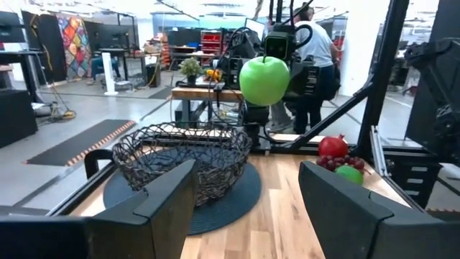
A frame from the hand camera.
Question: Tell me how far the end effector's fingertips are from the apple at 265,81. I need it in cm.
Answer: approx. 26.1cm

